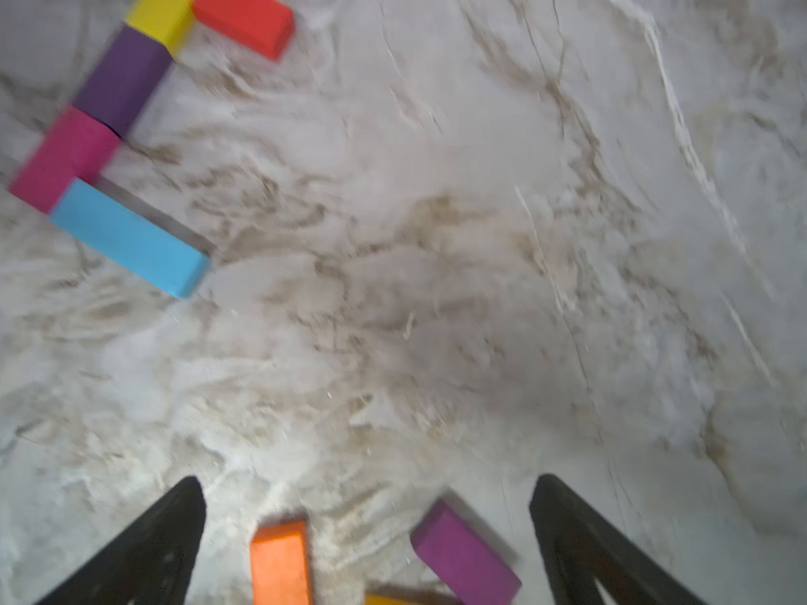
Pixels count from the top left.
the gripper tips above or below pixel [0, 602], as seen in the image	Above.
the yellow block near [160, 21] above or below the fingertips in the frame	Above.
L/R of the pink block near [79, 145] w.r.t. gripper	Left.
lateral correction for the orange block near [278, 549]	Left.
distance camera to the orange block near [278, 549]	183 mm.
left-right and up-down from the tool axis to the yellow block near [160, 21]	Left 137 mm and up 140 mm.
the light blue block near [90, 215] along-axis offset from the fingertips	135 mm.
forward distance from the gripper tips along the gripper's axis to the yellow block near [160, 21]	206 mm.
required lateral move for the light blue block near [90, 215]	Left.
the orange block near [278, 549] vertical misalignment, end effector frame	Down 106 mm.
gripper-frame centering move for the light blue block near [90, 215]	Left 166 mm and up 40 mm.
